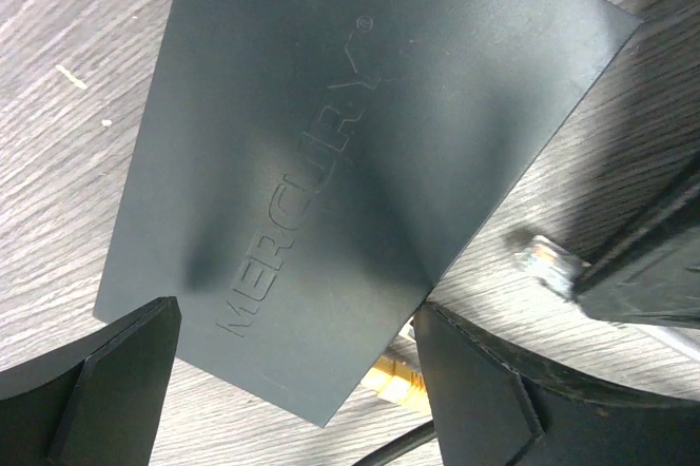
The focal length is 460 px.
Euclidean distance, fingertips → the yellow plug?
0.052 meters
